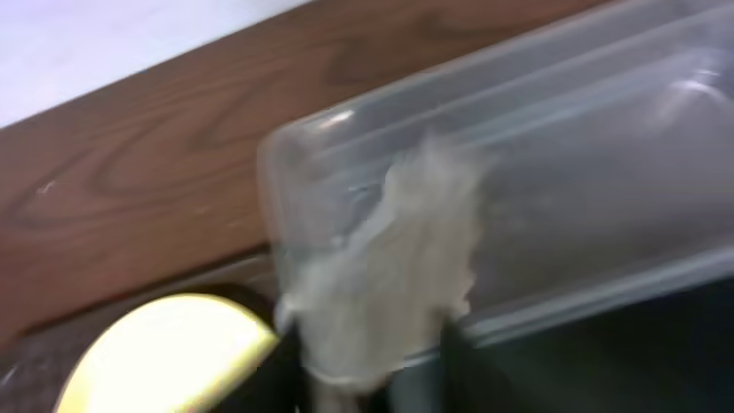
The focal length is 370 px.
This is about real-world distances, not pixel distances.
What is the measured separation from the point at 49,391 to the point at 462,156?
368 millimetres

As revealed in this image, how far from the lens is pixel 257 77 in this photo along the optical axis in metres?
0.347

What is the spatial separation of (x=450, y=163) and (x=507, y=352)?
0.439ft

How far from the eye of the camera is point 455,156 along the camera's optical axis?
275 mm

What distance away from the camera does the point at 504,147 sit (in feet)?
0.902

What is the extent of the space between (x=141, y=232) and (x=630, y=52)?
0.420 metres

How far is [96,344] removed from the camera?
0.270 meters

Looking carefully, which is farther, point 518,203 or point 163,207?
point 163,207

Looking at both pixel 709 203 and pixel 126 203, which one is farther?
pixel 126 203

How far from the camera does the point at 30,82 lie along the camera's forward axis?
348 mm

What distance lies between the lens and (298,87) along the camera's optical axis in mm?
335

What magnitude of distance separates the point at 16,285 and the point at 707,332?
528 millimetres

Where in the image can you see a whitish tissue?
(390, 275)

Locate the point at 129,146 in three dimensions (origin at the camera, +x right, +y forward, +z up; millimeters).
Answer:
(-222, 350, 56)

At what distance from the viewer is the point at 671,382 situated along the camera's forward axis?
221mm

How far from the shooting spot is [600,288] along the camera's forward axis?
0.235m

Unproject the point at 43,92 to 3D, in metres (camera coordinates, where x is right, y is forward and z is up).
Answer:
(-0.315, 0.362, 0.111)

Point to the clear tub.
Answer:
[596,172]

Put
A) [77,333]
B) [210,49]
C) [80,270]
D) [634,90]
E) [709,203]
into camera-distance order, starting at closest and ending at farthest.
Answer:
1. [709,203]
2. [634,90]
3. [77,333]
4. [80,270]
5. [210,49]
